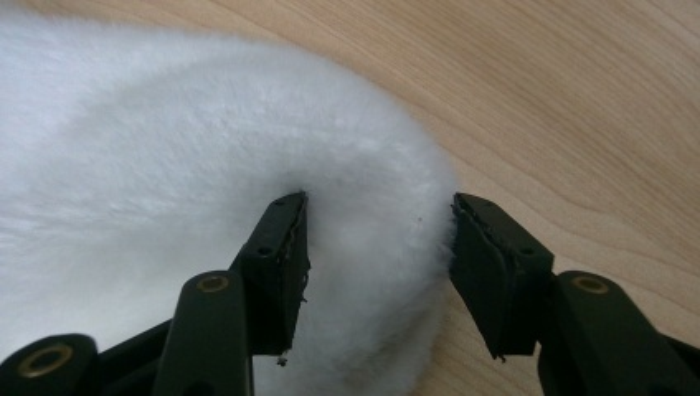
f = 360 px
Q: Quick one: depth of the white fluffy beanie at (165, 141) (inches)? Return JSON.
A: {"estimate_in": 4.2}
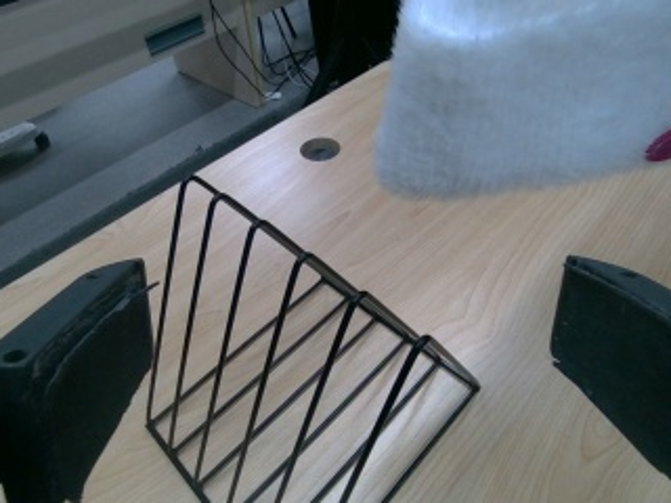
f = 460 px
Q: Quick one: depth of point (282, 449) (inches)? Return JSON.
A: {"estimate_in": 12.4}
